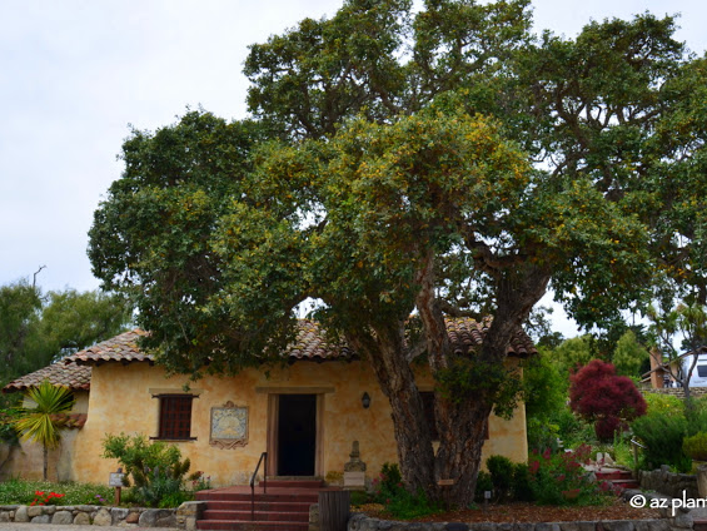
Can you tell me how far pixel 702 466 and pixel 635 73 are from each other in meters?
8.41

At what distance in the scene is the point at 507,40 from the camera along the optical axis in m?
14.0

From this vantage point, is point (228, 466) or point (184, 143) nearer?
point (184, 143)

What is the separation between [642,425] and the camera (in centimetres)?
1569

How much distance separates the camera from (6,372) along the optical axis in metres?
24.5

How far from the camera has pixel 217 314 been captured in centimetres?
1147

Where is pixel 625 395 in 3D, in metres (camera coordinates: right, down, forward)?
(10.62, 5.06, 23.78)

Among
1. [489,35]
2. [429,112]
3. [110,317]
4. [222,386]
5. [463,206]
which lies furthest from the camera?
[110,317]

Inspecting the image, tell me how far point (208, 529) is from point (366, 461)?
4335 mm

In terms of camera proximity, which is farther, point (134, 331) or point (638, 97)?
point (134, 331)

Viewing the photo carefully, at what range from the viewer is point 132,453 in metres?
14.6

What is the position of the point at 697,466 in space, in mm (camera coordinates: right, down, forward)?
(7488, 4371, 13196)

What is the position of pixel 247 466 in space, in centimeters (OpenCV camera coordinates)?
(-279, 527, 1620)

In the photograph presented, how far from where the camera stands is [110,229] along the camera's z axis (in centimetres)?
1239

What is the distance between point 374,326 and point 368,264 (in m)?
2.27

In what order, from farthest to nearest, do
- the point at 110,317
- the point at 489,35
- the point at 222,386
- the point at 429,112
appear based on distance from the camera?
the point at 110,317, the point at 222,386, the point at 489,35, the point at 429,112

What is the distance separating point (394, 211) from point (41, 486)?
1255 centimetres

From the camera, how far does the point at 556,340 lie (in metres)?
15.9

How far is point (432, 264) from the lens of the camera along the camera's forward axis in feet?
34.6

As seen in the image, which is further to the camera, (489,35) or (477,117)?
(489,35)

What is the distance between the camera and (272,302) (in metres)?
10.7

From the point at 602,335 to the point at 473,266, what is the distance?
2.75m

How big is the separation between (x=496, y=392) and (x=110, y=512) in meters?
9.07
